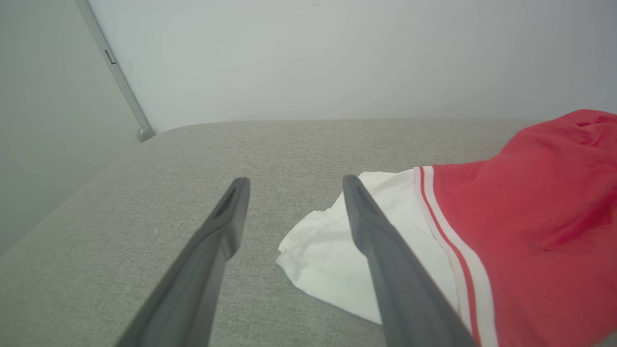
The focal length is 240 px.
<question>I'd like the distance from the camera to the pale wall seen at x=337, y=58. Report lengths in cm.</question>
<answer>52.8 cm.</answer>
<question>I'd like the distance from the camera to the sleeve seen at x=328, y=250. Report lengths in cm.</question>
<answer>18.5 cm.</answer>
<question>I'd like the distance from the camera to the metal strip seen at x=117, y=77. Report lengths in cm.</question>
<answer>64.0 cm.</answer>
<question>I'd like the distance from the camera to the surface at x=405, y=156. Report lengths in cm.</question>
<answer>27.8 cm.</answer>
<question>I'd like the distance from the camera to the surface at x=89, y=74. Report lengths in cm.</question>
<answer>56.8 cm.</answer>
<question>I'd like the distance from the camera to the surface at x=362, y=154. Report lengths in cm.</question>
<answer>29.1 cm.</answer>
